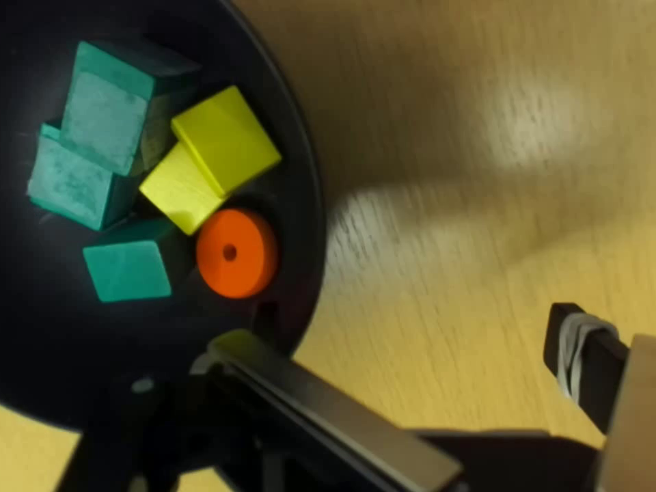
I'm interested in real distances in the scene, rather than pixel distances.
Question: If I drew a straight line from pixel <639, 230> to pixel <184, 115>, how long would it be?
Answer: I get 17.6 cm.

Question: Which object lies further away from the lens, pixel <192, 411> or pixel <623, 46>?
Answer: The more distant is pixel <623, 46>.

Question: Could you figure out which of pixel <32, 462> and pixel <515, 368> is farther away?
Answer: The farther one is pixel <32, 462>.

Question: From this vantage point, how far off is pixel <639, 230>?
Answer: About 19.6 cm.

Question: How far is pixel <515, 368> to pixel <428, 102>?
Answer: I get 12.4 cm.

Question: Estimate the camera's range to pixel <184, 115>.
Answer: It's about 17.5 cm away.

